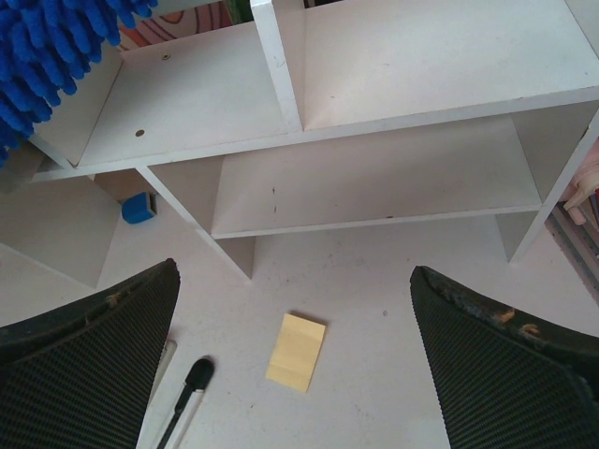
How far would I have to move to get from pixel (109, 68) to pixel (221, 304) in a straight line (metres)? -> Close to 0.293 m.
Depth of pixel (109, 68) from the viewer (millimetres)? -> I'd say 338 mm.
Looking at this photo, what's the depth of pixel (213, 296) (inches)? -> It's roughly 19.2 in from the lens.
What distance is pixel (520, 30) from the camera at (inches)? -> Somewhere near 9.7 in.
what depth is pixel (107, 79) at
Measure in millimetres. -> About 332 mm from the camera.
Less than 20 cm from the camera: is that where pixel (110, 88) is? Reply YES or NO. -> NO
